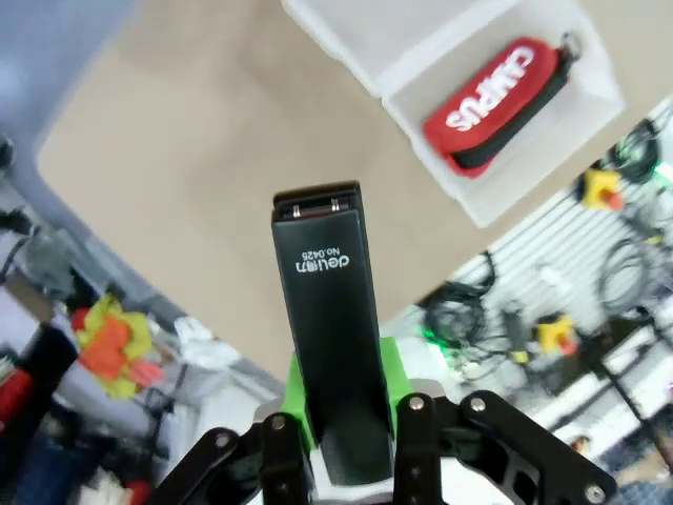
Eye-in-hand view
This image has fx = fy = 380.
<question>Estimate how far the spot at pixel column 98, row 133 lies from the spot at pixel column 298, row 269 in the physical scene. Roughly is fine. Tell me briefly.</question>
<answer>Somewhere around 49 centimeters.</answer>
<question>what depth is the spot at pixel column 486, row 29 at
Roughly is fine. Tell me briefly.</question>
<answer>About 41 centimeters from the camera.</answer>
<question>The spot at pixel column 297, row 422 is less than 5 centimeters from camera, true?</question>
<answer>No.</answer>
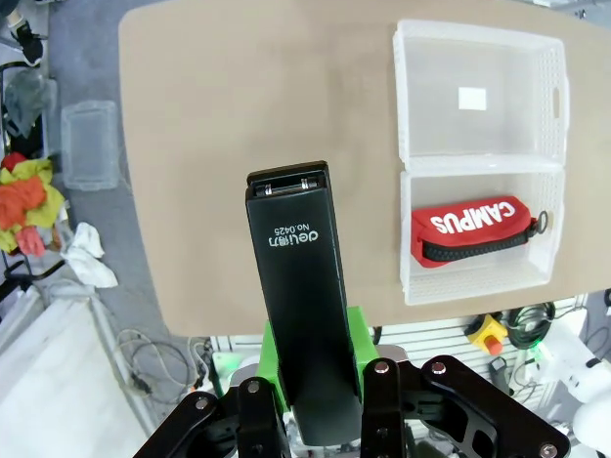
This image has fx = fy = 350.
<question>Estimate how far the spot at pixel column 35, row 431 lies from the spot at pixel column 226, row 10 in the physical scene. Roughly is fine. Tell me briefly.</question>
<answer>Somewhere around 157 centimeters.</answer>
<question>what depth is the spot at pixel column 35, row 431 at
Roughly is fine. Tell me briefly.</question>
<answer>About 95 centimeters from the camera.</answer>
<question>The spot at pixel column 431, row 197 is less than 40 centimeters from camera, true?</question>
<answer>No.</answer>
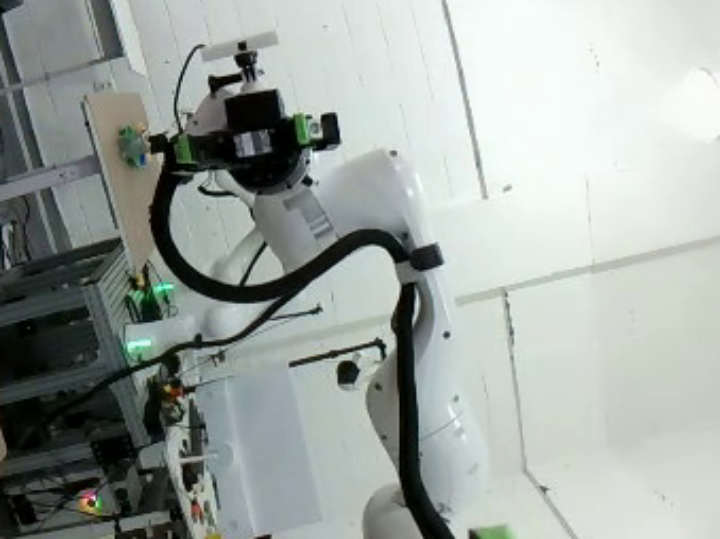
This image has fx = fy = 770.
<question>Estimate how far the spot at pixel column 94, row 259 lies from the spot at pixel column 7, row 83 in the physical scene. Roughly is fine. Tell me briefly.</question>
<answer>Somewhere around 169 centimeters.</answer>
<question>what depth is the spot at pixel column 612, row 501 at
Roughly is fine. Tell me briefly.</question>
<answer>About 459 centimeters from the camera.</answer>
<question>The spot at pixel column 432, row 149 is less than 840 centimeters from camera, true?</question>
<answer>Yes.</answer>
